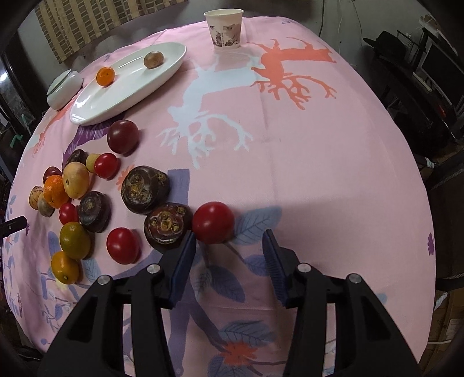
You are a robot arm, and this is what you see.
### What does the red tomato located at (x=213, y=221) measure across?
30 millimeters

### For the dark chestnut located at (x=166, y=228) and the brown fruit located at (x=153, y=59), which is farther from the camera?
the brown fruit

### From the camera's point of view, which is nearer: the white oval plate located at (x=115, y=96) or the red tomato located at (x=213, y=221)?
the red tomato

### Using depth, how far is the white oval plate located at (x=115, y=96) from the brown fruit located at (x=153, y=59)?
100 millimeters

